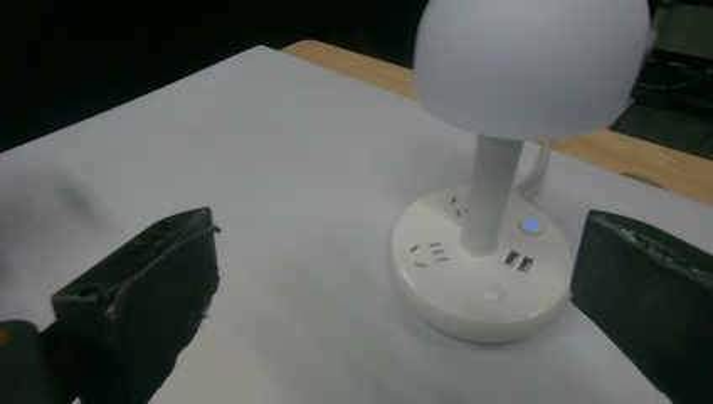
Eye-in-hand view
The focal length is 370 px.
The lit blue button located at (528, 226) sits 24.9 centimeters from the camera.
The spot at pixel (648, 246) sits 7.0 centimeters from the camera.
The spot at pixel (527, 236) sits 24.5 centimeters from the camera.
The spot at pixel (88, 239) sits 31.3 centimeters from the camera.
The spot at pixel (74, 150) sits 41.6 centimeters from the camera.
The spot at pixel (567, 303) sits 24.0 centimeters from the camera.
